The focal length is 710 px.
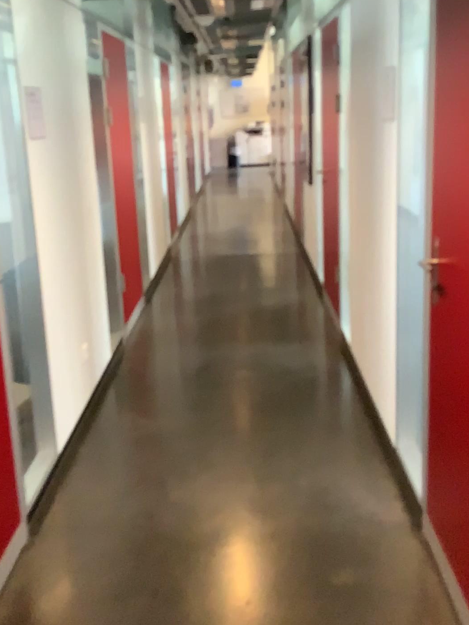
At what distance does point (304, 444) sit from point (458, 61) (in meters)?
2.03

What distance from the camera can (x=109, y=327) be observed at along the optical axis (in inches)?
186

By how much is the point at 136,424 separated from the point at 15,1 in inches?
82.2

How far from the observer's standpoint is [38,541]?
2717mm

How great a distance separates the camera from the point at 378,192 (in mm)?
3344

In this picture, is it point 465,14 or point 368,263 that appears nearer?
point 465,14

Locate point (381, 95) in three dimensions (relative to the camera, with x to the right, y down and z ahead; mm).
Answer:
(665, -980, 3168)

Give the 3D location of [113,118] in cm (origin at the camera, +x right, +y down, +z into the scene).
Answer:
(-84, -133, 477)

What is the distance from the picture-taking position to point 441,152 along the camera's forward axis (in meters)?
2.01

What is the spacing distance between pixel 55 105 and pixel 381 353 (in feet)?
6.40

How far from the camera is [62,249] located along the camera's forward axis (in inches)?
136

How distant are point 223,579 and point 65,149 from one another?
2147 mm

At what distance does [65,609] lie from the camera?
93.4 inches

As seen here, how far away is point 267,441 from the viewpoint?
346cm

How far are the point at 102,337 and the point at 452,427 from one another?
2780 mm

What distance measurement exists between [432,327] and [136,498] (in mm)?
1497

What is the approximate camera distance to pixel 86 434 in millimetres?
3567

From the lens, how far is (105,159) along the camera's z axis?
4600 millimetres

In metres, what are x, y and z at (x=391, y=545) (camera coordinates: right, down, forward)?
(0.56, 0.84, 2.66)
